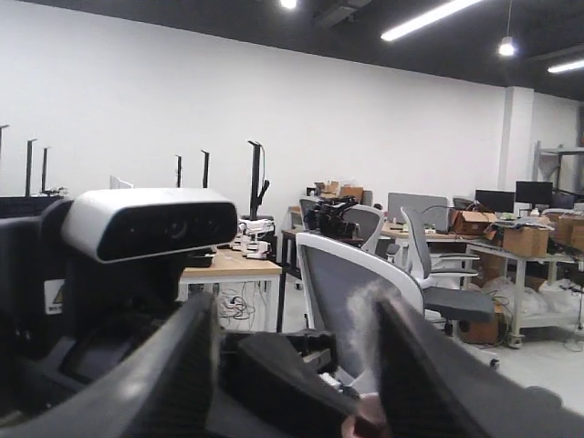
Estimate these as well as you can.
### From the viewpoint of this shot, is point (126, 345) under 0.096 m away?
no

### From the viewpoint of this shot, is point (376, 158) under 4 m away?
no

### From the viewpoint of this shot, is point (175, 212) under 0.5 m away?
yes

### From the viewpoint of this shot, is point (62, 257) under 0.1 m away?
no

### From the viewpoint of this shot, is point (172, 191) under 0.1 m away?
no

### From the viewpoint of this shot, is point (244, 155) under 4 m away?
no

